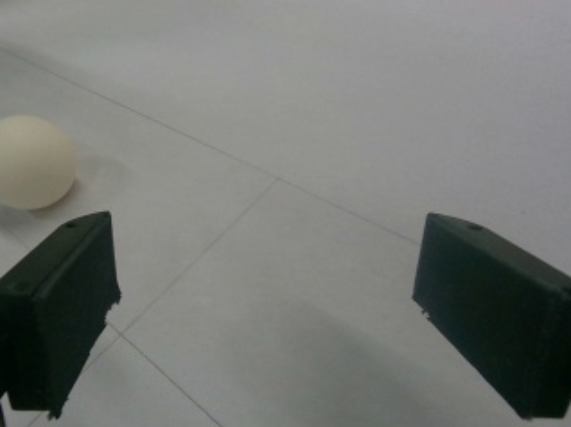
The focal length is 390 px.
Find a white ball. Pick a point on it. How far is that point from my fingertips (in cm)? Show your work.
Where the fingertips would meet: at (260, 237), depth ~ 11.2 cm
White ball: at (24, 160), depth ~ 15.4 cm
Ahead = object depth - fingertip depth = 15.4 - 11.2 = 4.2 cm
Right of the fingertips ~ -9.0 cm
Down from the fingertips ~ -2.8 cm
Total distance = sqrt(ahead**2 + right**2 + down**2) = sqrt(4.2**2 + (-9.0)**2 + (-2.8)**2) = 10.3 cm
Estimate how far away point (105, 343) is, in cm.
13.2
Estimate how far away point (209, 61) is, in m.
0.252
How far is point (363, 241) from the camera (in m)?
0.149
